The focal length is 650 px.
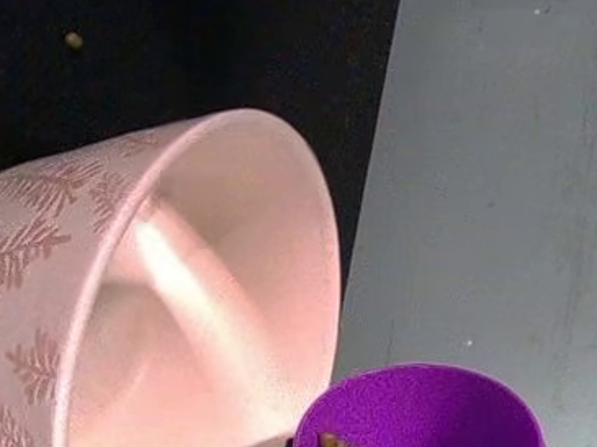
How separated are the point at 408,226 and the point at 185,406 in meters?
0.56

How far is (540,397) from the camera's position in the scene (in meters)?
0.66

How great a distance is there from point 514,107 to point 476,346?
0.29 m

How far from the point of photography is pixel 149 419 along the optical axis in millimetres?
233

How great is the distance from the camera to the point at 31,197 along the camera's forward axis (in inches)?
6.21

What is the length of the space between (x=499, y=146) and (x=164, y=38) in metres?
0.56

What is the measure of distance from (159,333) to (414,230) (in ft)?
1.80

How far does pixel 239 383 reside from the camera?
243 mm

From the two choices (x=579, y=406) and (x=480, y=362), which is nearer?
(x=579, y=406)

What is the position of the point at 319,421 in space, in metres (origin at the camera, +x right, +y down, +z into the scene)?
(0.005, 0.047, 0.153)

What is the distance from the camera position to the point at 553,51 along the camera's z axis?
29.30 inches

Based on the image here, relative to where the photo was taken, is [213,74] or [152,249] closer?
[152,249]

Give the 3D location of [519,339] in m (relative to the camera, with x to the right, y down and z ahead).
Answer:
(0.241, 0.127, 0.681)

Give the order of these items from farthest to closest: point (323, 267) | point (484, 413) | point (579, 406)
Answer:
point (579, 406), point (323, 267), point (484, 413)

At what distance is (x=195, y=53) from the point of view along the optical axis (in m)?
0.28

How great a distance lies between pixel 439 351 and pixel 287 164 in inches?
21.97

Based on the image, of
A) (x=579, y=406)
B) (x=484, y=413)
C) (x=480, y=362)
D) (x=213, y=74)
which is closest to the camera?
(x=484, y=413)

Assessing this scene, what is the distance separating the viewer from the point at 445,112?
781 millimetres

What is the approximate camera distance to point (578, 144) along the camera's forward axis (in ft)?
2.31

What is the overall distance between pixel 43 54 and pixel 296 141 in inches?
3.35

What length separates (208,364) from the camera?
24.6cm

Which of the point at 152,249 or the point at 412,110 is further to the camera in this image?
the point at 412,110

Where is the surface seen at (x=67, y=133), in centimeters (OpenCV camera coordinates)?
(-7.6, -3.0, 22.2)
